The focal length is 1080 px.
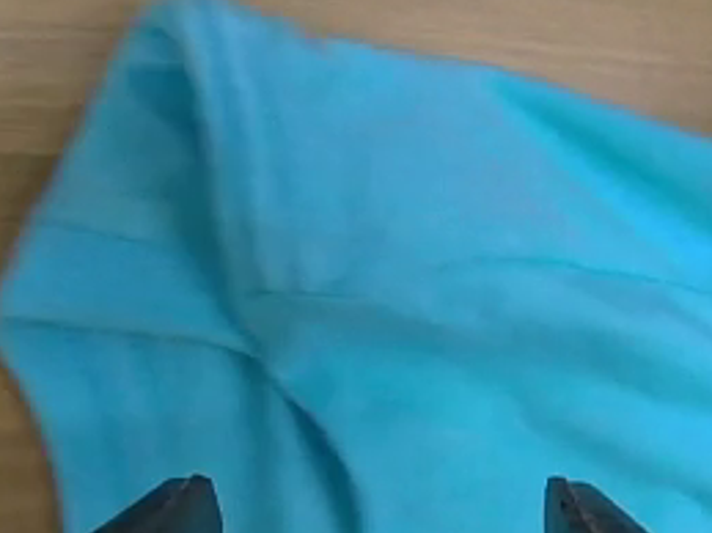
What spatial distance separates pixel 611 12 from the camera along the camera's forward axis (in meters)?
0.238

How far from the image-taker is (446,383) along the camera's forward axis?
22.4cm

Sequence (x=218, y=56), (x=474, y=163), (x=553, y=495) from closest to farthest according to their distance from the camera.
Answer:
(x=553, y=495), (x=218, y=56), (x=474, y=163)

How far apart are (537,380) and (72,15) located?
4.63 inches

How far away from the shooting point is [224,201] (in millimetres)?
194

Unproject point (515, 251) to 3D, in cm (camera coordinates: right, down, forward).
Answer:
(3.4, -0.3, 22.7)

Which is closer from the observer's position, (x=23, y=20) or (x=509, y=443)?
(x=23, y=20)

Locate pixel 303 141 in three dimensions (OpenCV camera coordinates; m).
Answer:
(-0.009, -0.023, 0.203)

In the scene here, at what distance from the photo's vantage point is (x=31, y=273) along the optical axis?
0.640ft

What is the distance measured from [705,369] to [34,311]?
14.9 cm

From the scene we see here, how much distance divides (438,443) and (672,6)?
11.1cm

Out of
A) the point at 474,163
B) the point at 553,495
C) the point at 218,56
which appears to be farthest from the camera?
the point at 474,163

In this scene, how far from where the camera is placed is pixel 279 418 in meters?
0.213

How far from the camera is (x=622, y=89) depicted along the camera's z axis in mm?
241

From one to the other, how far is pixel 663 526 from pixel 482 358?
0.068 metres

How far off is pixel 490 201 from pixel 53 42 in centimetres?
8.9

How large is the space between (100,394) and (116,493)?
0.020 metres

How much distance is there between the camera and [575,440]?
239 mm

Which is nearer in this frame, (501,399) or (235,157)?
(235,157)

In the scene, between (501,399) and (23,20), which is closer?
(23,20)

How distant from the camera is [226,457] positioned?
0.693 ft

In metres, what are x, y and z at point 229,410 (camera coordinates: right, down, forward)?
(-0.024, 0.028, 0.210)

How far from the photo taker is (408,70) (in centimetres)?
21.6
